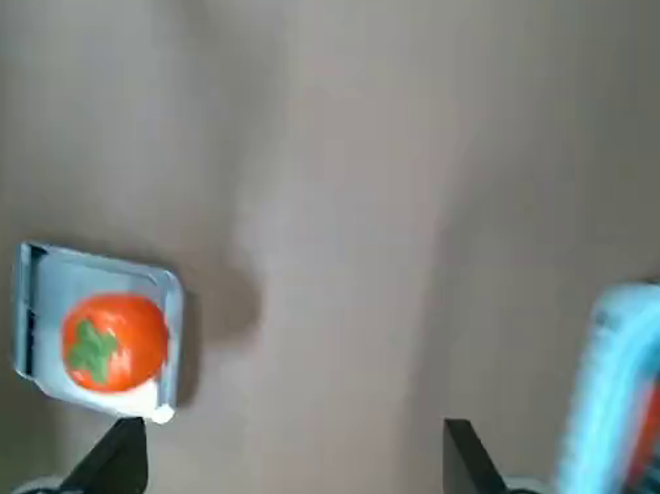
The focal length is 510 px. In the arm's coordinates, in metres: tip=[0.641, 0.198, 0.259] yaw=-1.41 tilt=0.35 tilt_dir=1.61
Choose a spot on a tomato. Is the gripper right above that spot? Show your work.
Tomato: pixel (116, 336)
Going straight down, the gripper lands at: (429, 292)
Error right in the picture ≈ -0.216 m
Error up in the picture ≈ -0.028 m
Picture right, in the arm's axes = (cos(yaw), sin(yaw)) = (cos(-1.41), sin(-1.41)) = (0.160, -0.987)
Picture up, in the arm's axes = (-sin(yaw), cos(yaw)) = (0.987, 0.160)
Move = error right × picture right + error up × picture up = -0.216 × (0.160, -0.987) + (-0.028) × (0.987, 0.160) = (-0.062, 0.209) m
Target = tip + move = (0.641, 0.198) + (-0.062, 0.209) = (0.579, 0.407) m
Length of the move = √((-0.062)² + 0.209²) = 0.218 m
Lined up (within 0.02 m)? 0.218 ≥ 0.02, so no
